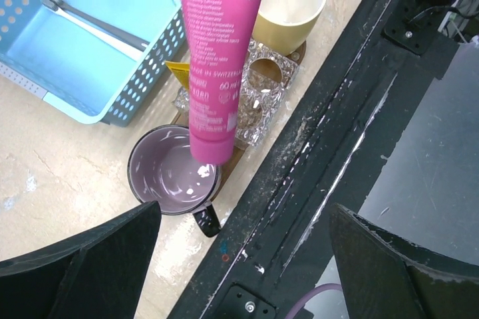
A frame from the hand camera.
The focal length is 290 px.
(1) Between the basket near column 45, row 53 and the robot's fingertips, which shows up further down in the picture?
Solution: In the picture, the robot's fingertips appear further down.
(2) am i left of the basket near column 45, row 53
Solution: No.
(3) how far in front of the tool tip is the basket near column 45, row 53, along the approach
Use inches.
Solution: 11.4 inches along the approach axis.
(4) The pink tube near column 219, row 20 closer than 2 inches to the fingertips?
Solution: No.
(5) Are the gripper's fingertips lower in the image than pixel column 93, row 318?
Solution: No.
